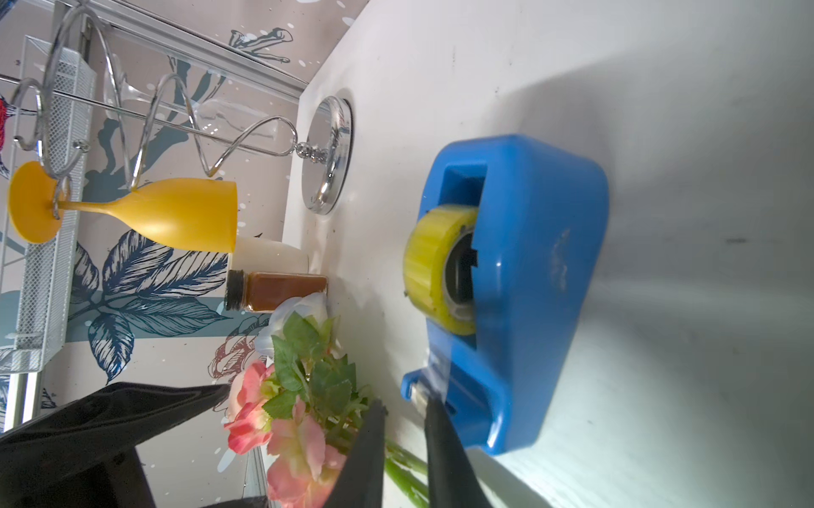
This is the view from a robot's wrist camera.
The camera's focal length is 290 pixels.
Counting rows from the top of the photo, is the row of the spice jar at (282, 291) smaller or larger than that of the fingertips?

The row number is smaller for the spice jar at (282, 291).

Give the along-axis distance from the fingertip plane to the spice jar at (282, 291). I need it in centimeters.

Looking down the gripper's axis, the fingertips are behind the spice jar at (282, 291) by 20.9 centimeters.

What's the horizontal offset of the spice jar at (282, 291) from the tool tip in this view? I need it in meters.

The lateral move that lines the hand up with the spice jar at (282, 291) is 0.143 meters to the left.

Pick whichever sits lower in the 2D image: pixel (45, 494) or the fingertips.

Pixel (45, 494) is lower in the 2D image.

